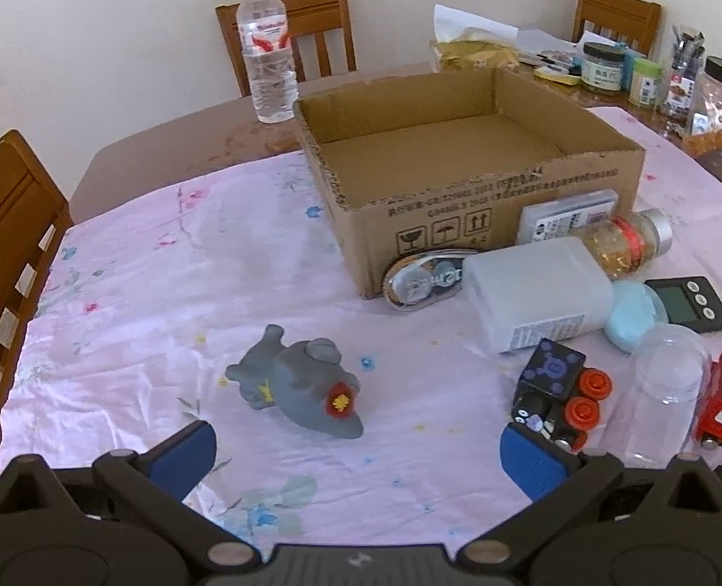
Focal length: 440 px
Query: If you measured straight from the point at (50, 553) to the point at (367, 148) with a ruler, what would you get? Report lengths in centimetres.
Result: About 44.5 cm
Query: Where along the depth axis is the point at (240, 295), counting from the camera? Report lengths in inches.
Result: About 12.5 in
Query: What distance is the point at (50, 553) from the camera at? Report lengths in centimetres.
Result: About 4.6 cm
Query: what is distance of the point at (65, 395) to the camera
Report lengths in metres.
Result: About 0.264 m
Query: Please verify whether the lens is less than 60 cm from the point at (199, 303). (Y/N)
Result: Y
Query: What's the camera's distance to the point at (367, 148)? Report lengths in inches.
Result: About 17.5 in
